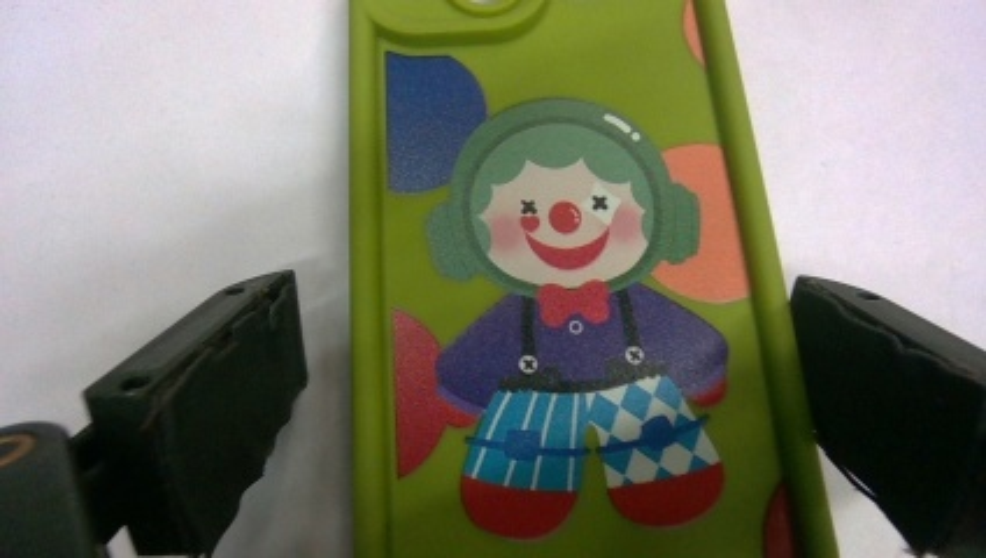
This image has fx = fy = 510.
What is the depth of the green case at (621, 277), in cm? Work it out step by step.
Real size ≈ 7.5 cm
Endpoints: (352, 279), (779, 276)
Apparent size = √((779 - 352)² + (279 - 276)²) = 427 px
Depth = focal length · real size / apparent size = 510 · 7.5 / 427 = 9.0 cm
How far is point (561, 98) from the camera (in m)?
0.096
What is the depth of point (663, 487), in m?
0.082
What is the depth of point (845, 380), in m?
0.072
